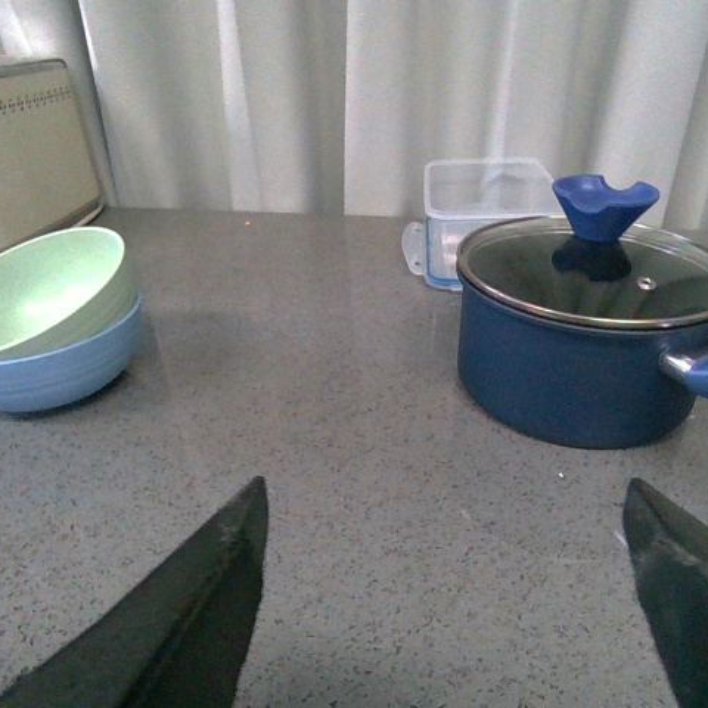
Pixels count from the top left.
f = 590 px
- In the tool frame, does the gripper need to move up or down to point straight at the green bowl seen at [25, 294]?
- down
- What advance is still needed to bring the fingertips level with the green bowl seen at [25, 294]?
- 31.3 centimeters
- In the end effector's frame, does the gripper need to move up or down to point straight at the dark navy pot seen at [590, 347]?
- down
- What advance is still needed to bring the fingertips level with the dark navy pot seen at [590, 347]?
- 19.3 centimeters
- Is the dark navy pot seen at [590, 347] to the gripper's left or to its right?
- right
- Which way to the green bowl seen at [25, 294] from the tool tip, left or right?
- left
